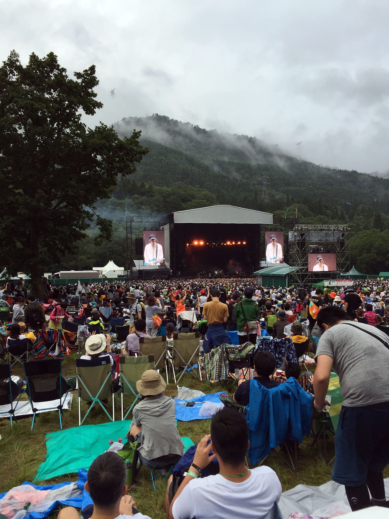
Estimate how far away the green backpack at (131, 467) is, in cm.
304.5
